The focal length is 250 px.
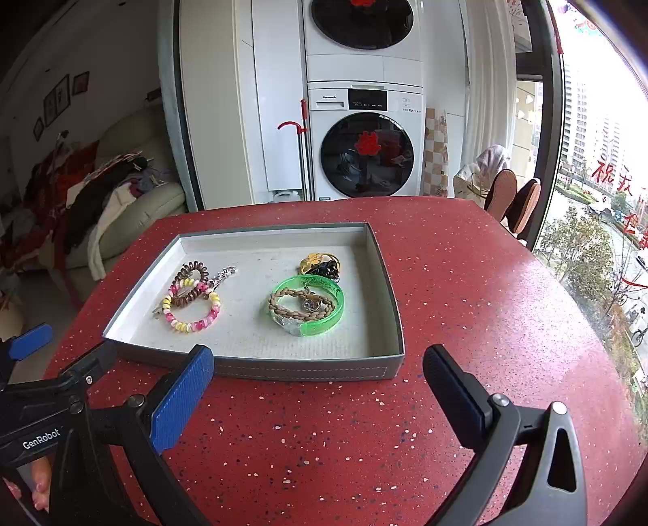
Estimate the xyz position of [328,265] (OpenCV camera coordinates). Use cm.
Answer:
(1.3, -1.3, 27.8)

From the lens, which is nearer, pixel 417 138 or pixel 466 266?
pixel 466 266

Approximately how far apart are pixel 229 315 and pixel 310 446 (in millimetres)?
156

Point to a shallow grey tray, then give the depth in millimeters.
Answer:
(307, 370), 177 millimeters

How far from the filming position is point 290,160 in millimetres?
1247

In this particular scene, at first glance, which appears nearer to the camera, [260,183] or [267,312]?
[267,312]

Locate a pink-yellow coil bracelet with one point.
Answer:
(194, 313)

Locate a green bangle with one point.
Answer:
(338,305)

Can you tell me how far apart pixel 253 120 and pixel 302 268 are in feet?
3.48

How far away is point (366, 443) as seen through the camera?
0.483ft

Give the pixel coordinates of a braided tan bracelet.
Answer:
[299,304]

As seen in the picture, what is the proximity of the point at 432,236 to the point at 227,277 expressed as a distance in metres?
0.31

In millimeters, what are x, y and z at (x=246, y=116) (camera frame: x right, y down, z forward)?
(-306, -696, 889)

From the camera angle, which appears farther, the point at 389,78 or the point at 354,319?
the point at 389,78

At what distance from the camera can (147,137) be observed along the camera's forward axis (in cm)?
107.9

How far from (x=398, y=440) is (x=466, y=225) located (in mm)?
393

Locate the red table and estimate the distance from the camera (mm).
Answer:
(465,291), 261 mm

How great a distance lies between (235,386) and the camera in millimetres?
189

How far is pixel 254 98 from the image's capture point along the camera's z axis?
0.98 metres

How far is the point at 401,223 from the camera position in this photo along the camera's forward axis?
1.326 ft

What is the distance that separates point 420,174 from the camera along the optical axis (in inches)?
47.92

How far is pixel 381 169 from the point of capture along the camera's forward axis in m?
1.21
